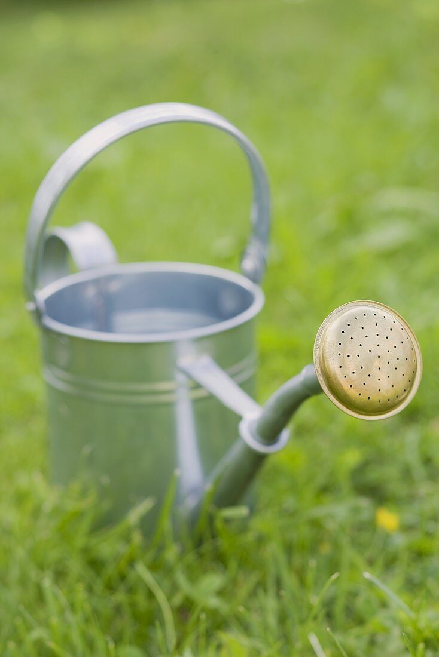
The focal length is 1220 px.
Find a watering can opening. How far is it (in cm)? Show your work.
Location: (150, 302)
Endpoints: (43, 306), (262, 298)
Size in pixels = sqrt((262 - 43)^2 + (306 - 298)^2) = 219 px
Real size: about 18.6 cm
Depth = focal length * real size / size in pixels = 1220 * 18.6 / 219 = 103.6 cm
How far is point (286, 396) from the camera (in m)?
0.781
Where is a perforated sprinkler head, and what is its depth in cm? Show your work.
Location: (368, 360)
Endpoints: (345, 303), (389, 416)
Size in pixels = sqrt((389 - 345)^2 + (416 - 303)^2) = 121 px
Real size: about 6.8 cm
Depth = focal length * real size / size in pixels = 1220 * 6.8 / 121 = 68.6 cm
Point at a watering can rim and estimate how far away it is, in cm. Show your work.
Location: (152, 336)
Endpoints: (39, 307), (264, 297)
Size in pixels = sqrt((264 - 39)^2 + (307 - 297)^2) = 225 px
Real size: about 17.6 cm
Depth = focal length * real size / size in pixels = 1220 * 17.6 / 225 = 95.4 cm
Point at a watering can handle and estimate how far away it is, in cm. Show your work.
Location: (115, 134)
Endpoints: (36, 193), (263, 169)
Size in pixels = sqrt((263 - 36)^2 + (193 - 169)^2) = 228 px
Real size: about 16.2 cm
Depth = focal length * real size / size in pixels = 1220 * 16.2 / 228 = 86.7 cm
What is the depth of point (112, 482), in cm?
94.0
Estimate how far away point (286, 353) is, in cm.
125.4
